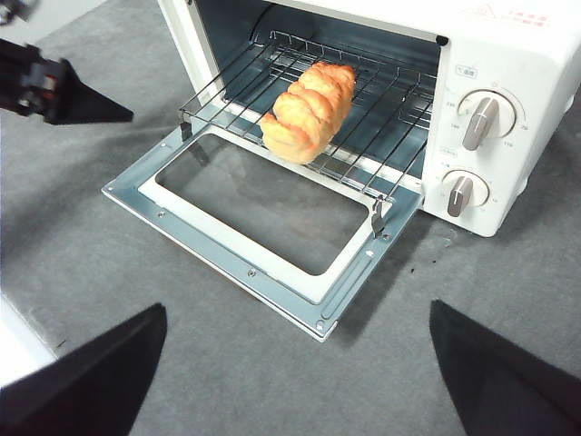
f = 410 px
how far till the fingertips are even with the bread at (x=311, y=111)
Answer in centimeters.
25.5 centimeters
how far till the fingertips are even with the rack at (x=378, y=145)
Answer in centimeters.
33.3 centimeters
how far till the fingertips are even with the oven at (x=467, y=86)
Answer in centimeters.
17.2 centimeters
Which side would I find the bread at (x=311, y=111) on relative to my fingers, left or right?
Right
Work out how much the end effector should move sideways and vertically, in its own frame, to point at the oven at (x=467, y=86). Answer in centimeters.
10.8 centimeters to the right, 5.4 centimeters up
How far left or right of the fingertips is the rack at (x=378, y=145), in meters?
0.086 meters to the right
